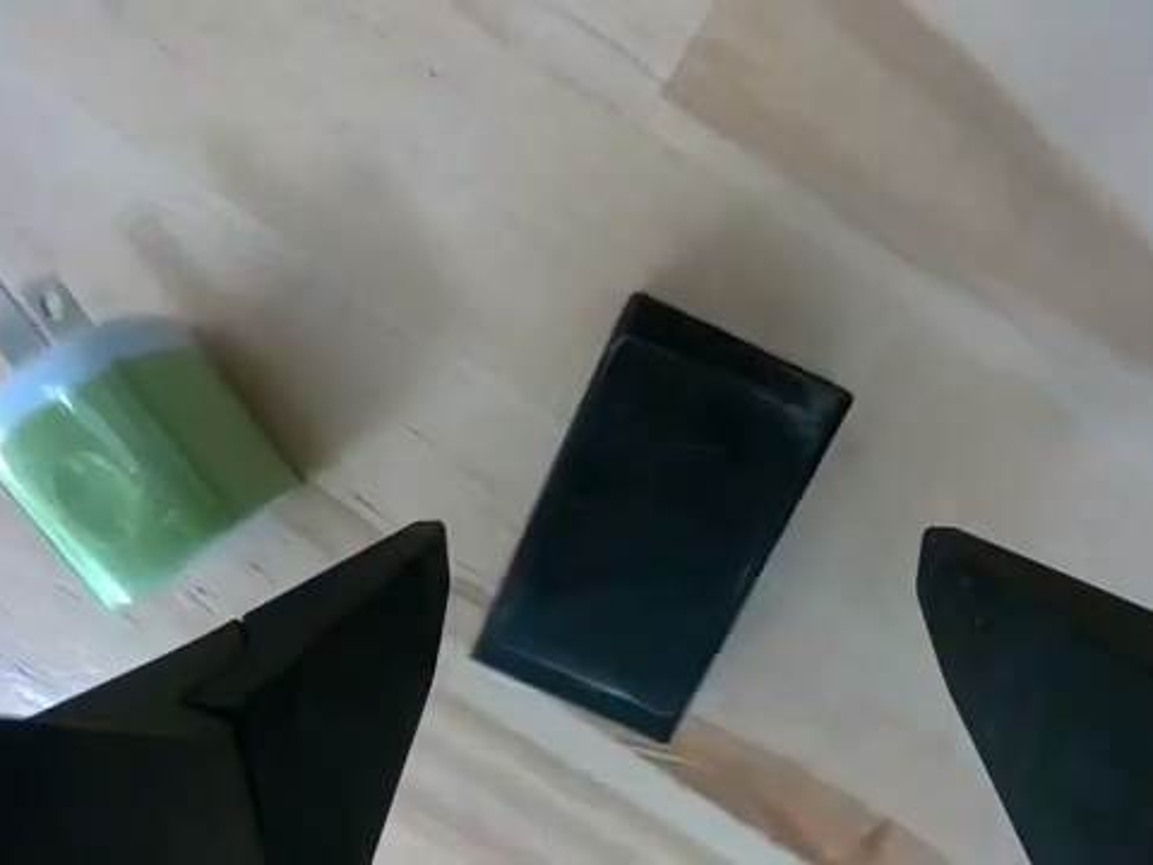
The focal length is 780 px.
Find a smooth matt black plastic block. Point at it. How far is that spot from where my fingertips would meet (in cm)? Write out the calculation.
Where the fingertips would meet: at (687, 575), depth ≈ 11.0 cm
Smooth matt black plastic block: at (659, 520), depth ≈ 11.3 cm
Forward = object depth − fingertip depth = 11.3 − 11.0 = 0.3 cm
Right of the fingertips ≈ -0.4 cm
Down from the fingertips ≈ -0.7 cm
Straight-line distance = √(forward² + right² + down²) = √(0.3² + (-0.4)² + (-0.7)²) = 0.9 cm
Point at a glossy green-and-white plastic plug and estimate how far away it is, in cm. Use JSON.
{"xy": [116, 457], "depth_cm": 10.6}
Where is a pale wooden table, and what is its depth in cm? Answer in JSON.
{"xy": [995, 287], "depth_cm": 11.7}
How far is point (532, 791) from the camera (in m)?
0.143
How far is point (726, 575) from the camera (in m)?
0.114
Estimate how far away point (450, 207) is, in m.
0.123
